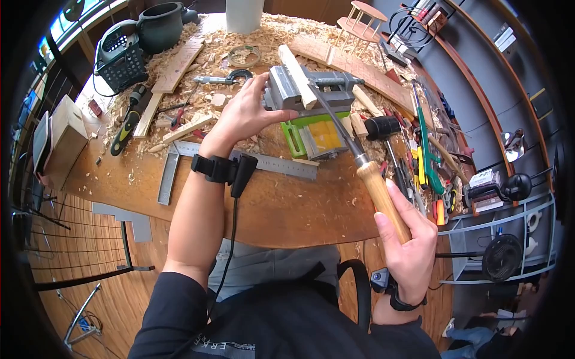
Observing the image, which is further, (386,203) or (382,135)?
(382,135)

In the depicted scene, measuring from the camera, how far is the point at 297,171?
35.6cm

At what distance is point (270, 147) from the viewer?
0.359 m

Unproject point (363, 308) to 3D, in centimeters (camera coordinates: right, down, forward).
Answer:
(22.2, 38.7, 41.1)

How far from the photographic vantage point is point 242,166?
279mm

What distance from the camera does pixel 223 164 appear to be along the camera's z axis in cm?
24.6

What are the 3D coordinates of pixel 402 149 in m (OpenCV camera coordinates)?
(0.319, -0.083, 0.440)

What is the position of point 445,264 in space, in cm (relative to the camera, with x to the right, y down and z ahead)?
(165.4, 91.1, 123.9)

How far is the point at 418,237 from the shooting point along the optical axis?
0.153 meters

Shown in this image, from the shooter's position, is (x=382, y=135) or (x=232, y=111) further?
(x=382, y=135)

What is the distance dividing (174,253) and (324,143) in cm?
31.8

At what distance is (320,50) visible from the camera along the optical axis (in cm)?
42.5

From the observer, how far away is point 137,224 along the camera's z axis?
2.485ft

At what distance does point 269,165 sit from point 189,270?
0.233 meters

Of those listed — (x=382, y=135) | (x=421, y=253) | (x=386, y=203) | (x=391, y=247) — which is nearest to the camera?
(x=421, y=253)

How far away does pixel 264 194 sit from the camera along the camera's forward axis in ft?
1.095

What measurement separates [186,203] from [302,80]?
24.9cm

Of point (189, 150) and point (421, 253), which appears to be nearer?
point (421, 253)

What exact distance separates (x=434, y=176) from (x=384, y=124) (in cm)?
22.9

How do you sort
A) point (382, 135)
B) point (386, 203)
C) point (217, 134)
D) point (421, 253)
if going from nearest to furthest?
1. point (421, 253)
2. point (386, 203)
3. point (217, 134)
4. point (382, 135)

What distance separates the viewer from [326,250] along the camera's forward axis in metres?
0.563

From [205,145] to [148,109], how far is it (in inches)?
9.23

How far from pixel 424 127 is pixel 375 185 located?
418 mm
